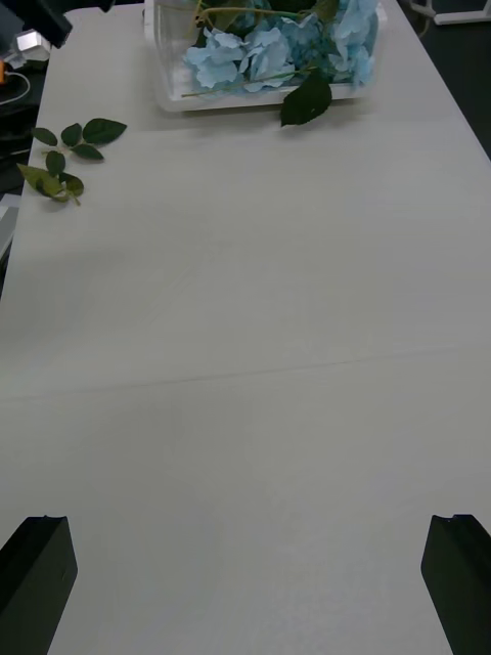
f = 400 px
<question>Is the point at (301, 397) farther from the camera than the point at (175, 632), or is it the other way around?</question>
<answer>The point at (301, 397).</answer>
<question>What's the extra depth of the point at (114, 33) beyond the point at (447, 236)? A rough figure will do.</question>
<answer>272 mm.</answer>
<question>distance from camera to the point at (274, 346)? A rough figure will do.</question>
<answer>482 mm.</answer>
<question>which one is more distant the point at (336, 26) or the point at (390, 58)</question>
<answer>The point at (390, 58).</answer>
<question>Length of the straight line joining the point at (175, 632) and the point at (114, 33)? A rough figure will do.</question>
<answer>1025 mm.</answer>
